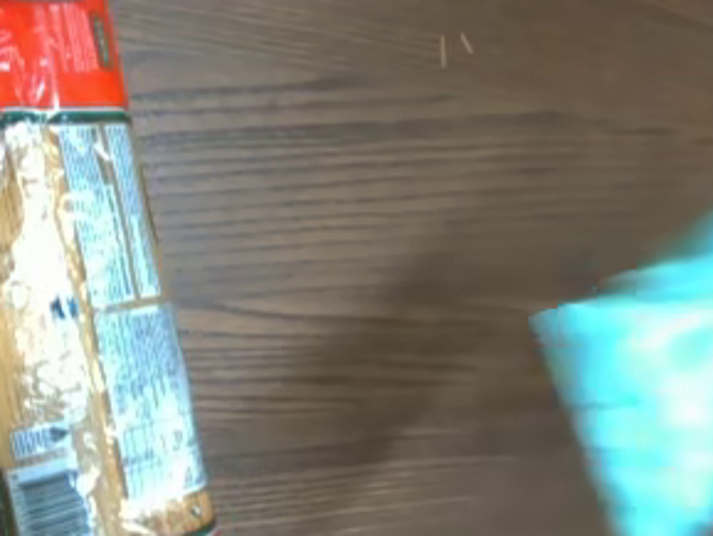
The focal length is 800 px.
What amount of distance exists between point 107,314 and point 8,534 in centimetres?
9.3

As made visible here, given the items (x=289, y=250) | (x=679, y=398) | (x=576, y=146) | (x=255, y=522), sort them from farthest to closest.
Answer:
1. (x=576, y=146)
2. (x=289, y=250)
3. (x=255, y=522)
4. (x=679, y=398)

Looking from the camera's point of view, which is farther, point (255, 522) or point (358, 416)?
point (358, 416)

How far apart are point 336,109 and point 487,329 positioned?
15.1cm

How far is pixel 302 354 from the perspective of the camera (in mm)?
399

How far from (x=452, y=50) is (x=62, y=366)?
0.291m

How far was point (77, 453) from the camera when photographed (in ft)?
1.011

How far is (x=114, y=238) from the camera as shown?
32.5 cm

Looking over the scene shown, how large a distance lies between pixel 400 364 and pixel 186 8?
211 millimetres

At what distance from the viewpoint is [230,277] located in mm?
384

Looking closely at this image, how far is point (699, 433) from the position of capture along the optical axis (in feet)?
0.804

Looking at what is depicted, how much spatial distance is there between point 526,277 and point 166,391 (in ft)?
0.790

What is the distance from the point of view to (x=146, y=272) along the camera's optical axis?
13.14 inches

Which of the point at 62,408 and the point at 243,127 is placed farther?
the point at 243,127

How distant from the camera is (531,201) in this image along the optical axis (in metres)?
0.493

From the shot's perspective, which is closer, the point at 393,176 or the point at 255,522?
the point at 255,522

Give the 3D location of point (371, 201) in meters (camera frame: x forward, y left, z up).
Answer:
(0.432, -0.007, 0.036)

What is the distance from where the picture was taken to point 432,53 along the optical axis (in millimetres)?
467

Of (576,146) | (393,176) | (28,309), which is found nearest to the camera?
(28,309)

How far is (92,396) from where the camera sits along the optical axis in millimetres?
313

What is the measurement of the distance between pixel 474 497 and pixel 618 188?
22.7cm

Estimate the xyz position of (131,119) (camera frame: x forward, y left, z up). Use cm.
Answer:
(36.8, 10.4, 6.8)

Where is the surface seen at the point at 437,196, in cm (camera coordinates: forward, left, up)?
(45.7, -4.5, 4.0)
